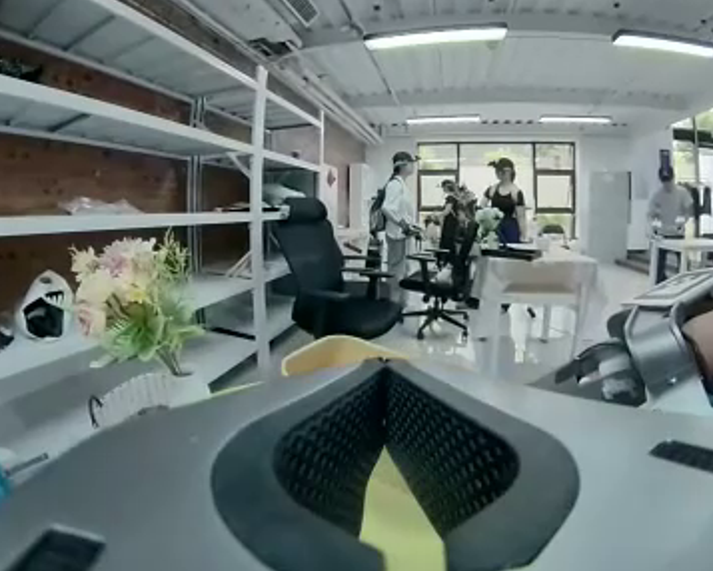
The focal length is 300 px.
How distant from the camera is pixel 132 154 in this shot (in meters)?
1.60

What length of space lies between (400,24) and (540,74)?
240.8 centimetres

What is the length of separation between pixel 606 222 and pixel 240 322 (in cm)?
674.2

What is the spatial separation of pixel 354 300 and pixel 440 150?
434.6 cm

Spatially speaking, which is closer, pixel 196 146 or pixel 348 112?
pixel 196 146

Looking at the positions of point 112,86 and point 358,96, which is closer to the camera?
point 112,86

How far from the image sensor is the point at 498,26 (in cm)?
173.3

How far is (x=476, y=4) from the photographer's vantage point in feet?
6.18

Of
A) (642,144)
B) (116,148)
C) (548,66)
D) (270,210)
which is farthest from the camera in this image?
(642,144)

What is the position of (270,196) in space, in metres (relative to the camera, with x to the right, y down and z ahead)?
(-0.738, -0.733, 2.439)

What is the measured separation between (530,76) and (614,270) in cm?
380.4

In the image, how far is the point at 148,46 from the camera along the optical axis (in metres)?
1.07

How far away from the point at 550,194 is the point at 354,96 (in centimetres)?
416.9

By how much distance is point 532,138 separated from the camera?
4.69 m

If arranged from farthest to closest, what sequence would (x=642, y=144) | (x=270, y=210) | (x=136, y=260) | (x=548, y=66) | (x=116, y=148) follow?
(x=642, y=144) > (x=548, y=66) > (x=270, y=210) > (x=116, y=148) > (x=136, y=260)

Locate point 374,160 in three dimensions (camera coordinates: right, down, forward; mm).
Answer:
(331, -2395, 5451)

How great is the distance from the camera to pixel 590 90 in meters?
3.34

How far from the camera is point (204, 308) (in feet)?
7.71

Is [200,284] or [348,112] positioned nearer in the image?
[200,284]

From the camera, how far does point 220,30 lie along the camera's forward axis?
1839mm

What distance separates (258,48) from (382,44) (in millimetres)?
1278

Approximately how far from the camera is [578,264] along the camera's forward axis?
1431 mm

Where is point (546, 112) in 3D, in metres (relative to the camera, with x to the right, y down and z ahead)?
(3.347, -2.917, 4.112)
